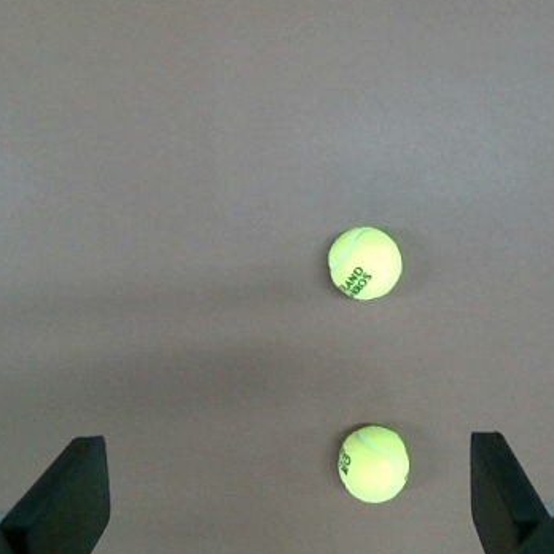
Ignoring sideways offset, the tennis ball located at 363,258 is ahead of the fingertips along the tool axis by 15.4 in.
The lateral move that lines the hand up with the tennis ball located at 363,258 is 1.8 in right.
